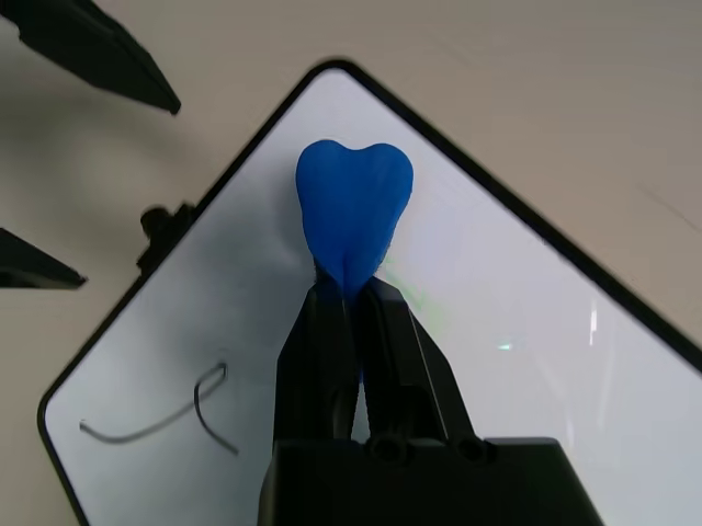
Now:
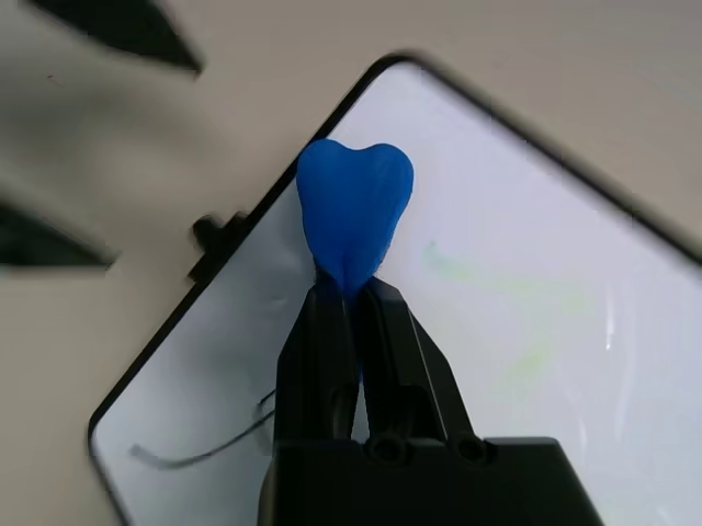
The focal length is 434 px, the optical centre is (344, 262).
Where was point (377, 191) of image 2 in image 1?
moved
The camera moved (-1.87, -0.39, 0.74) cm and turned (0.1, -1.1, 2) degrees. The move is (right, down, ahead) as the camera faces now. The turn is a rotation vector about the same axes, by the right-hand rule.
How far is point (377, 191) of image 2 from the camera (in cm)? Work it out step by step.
In image 1: it moved, so can't triangulate
Depth by eye ≈ 12.3 cm
